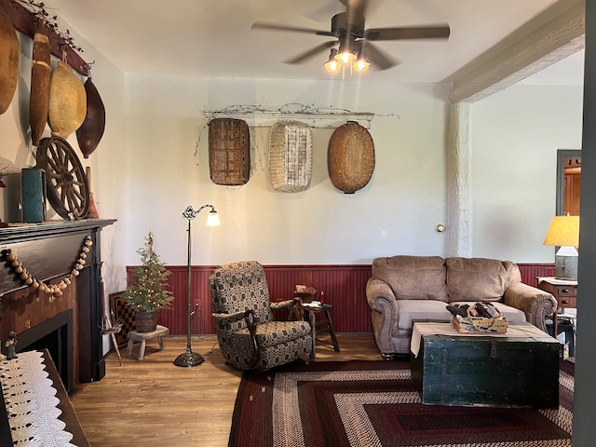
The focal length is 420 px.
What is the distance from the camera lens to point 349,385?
3.48 metres

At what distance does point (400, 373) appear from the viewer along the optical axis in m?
3.71

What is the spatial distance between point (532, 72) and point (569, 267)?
2.04m

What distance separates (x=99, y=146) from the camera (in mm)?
3980

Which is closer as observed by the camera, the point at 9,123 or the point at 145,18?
the point at 9,123

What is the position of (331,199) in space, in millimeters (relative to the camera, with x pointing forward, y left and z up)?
(4898, -383, 275)

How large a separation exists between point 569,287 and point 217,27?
13.5ft

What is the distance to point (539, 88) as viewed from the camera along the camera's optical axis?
4984 millimetres

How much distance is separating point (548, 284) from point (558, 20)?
2548mm

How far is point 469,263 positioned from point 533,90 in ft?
7.28

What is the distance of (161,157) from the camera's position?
4.74 metres

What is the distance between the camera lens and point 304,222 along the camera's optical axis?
489cm

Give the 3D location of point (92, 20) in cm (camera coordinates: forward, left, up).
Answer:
(330, 160, 158)

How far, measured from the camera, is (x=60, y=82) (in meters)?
2.94

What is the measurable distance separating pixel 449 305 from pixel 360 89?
259 centimetres

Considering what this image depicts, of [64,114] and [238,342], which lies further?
[238,342]

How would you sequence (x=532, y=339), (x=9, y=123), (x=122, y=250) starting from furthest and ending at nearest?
(x=122, y=250), (x=532, y=339), (x=9, y=123)

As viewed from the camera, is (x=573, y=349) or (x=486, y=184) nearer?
(x=573, y=349)

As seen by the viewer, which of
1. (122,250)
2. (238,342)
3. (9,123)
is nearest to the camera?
(9,123)

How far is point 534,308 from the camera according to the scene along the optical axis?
155 inches

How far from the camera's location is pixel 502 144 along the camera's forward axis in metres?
5.01

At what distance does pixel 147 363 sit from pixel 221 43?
301cm

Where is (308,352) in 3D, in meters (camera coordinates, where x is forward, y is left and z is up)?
(3.91, -0.10, -1.19)
